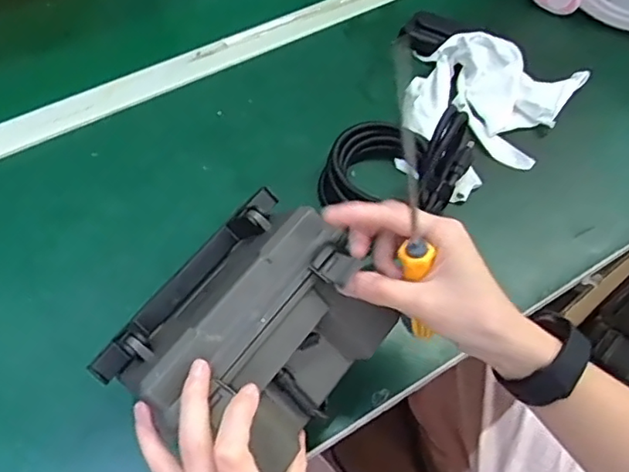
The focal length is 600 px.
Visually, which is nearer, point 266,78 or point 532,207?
point 532,207

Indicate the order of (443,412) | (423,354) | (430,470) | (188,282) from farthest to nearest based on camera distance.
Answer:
(430,470)
(443,412)
(423,354)
(188,282)

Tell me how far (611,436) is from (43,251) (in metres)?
0.489

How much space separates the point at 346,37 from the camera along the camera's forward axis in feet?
2.217

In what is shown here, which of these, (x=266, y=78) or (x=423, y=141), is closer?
(x=423, y=141)

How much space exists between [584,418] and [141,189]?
43.1 cm

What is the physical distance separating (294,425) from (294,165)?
0.285m

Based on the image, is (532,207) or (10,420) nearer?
(10,420)

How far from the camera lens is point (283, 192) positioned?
0.591m

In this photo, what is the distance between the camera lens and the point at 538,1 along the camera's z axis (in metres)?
0.705

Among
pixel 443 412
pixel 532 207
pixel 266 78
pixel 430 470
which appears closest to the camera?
pixel 532 207

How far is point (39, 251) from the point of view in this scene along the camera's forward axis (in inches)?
21.45

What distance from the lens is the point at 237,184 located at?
1.948ft

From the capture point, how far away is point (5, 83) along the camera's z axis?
104.3 centimetres

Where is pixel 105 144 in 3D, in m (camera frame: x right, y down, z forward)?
(-0.206, -0.090, 0.591)

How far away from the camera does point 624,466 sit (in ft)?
1.419

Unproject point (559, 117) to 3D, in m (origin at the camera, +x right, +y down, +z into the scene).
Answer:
(0.250, -0.121, 0.612)

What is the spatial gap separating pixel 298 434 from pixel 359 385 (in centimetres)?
10.4

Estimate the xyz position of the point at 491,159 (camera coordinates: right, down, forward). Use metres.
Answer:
(0.175, -0.075, 0.595)

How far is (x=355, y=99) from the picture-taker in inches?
25.34

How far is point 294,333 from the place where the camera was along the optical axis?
0.399 m

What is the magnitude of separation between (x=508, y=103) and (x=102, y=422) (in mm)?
490

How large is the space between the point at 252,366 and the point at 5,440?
0.222 meters
